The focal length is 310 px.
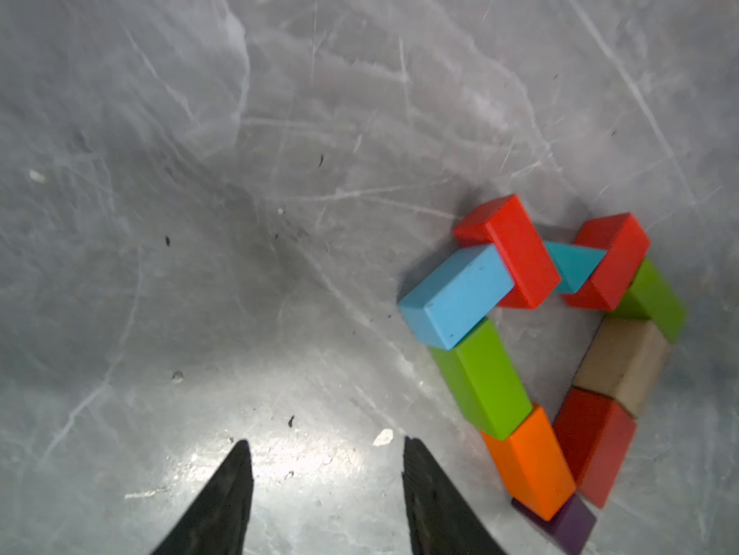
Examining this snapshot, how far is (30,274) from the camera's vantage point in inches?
4.67

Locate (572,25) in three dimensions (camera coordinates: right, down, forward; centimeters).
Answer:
(15.4, -18.1, 25.6)

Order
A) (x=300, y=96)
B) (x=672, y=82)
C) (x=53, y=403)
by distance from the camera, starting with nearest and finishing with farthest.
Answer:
1. (x=53, y=403)
2. (x=300, y=96)
3. (x=672, y=82)

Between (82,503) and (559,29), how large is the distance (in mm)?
401

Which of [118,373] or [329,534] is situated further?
[329,534]

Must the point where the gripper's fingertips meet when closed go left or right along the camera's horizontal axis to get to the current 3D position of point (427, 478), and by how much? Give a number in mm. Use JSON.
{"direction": "right", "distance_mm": 24}

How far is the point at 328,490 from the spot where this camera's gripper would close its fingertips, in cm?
9.7

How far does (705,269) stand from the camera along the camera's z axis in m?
0.32

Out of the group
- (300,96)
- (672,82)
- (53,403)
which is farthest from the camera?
(672,82)

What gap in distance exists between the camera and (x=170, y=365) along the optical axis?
139 mm

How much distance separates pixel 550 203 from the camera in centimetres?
24.3

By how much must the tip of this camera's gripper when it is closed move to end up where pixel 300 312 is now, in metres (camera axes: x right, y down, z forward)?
(-0.028, -0.033, 0.071)

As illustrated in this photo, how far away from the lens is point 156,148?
0.14 m

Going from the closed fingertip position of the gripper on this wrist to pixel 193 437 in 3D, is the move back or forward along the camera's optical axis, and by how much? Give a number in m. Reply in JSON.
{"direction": "forward", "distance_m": 0.048}

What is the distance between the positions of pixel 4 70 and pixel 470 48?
0.824 ft

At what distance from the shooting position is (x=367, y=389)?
181mm

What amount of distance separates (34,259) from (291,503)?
16.3cm

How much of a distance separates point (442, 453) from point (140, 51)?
264mm

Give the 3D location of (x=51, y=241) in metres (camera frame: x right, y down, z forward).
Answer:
(-0.140, -0.015, 0.122)

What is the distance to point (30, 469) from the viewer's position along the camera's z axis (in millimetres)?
117

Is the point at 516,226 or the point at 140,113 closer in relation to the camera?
the point at 140,113

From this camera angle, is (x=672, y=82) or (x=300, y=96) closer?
(x=300, y=96)

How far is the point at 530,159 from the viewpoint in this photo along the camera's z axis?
23.6 centimetres

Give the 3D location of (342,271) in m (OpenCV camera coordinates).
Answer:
(-0.017, -0.003, 0.176)

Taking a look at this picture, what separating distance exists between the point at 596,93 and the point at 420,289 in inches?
8.73

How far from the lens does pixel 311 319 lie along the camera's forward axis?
168 millimetres

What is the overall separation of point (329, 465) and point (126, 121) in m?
0.19
